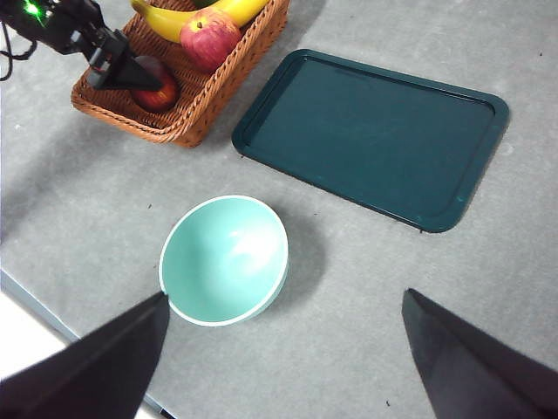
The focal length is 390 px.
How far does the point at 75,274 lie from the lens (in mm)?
446

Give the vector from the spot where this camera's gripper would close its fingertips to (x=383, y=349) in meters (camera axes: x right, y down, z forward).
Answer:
(0.081, 0.089, 0.208)

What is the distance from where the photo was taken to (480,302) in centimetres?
32.8

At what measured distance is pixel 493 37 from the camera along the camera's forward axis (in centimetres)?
44.1

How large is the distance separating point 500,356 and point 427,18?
1.609ft

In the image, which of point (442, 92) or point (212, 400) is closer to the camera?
point (212, 400)

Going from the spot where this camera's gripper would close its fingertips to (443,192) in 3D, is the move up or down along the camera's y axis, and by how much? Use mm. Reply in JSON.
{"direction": "up", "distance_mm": 45}

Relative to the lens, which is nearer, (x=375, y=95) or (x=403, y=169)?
(x=403, y=169)

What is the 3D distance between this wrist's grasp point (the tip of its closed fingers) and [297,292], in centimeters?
25.5

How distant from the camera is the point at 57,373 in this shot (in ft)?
0.253

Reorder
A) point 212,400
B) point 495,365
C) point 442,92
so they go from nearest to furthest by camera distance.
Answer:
point 495,365
point 212,400
point 442,92

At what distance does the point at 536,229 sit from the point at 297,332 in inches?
8.93

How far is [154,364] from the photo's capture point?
4.37 inches

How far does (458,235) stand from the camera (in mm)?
357

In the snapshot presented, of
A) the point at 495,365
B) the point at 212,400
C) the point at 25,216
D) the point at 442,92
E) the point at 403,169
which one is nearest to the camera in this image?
the point at 495,365

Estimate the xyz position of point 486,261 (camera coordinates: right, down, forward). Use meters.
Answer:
(0.173, 0.046, 0.341)

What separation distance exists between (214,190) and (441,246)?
24.7 cm

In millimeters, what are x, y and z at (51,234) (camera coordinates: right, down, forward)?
(-285, 32, 481)

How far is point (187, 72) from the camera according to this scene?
1.766 feet

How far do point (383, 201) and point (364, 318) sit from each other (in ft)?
0.373

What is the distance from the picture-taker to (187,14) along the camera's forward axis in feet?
1.623

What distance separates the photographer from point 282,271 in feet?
1.090

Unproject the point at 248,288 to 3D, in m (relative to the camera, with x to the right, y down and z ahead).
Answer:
(-0.037, 0.078, 0.383)

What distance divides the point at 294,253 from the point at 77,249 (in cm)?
26.2

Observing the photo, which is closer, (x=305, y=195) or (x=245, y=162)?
(x=305, y=195)

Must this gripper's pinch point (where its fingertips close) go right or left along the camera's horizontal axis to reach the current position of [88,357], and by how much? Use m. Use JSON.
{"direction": "left", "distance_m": 0.042}

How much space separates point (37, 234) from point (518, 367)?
540 mm
